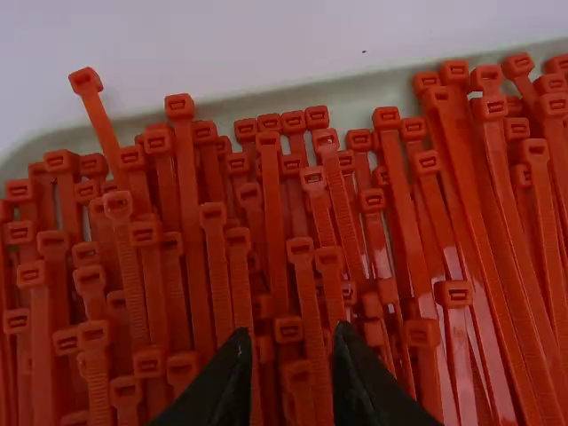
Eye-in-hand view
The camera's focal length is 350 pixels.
Question: What depth does the camera see point (417, 86) at?
Answer: 131mm

Question: What's the camera's distance to point (311, 296)?
Answer: 114mm

Question: What's the depth to point (314, 64)?
Answer: 146mm

Question: Checking: how far is point (546, 384) from my camera right now?
Answer: 108mm

Question: Tell me which of point (197, 35) and point (289, 194) is more distant from the lens.
Answer: point (197, 35)

